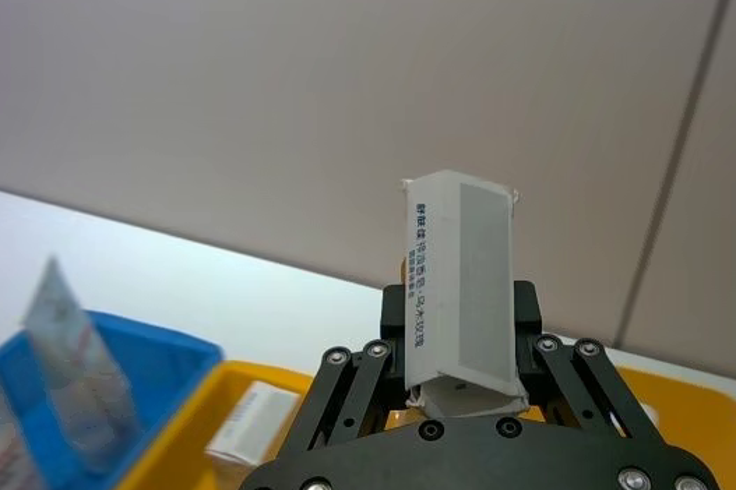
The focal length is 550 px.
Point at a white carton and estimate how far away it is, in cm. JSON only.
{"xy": [461, 291], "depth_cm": 15.0}
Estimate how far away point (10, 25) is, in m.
0.59
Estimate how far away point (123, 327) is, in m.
0.47
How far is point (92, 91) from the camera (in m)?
0.61
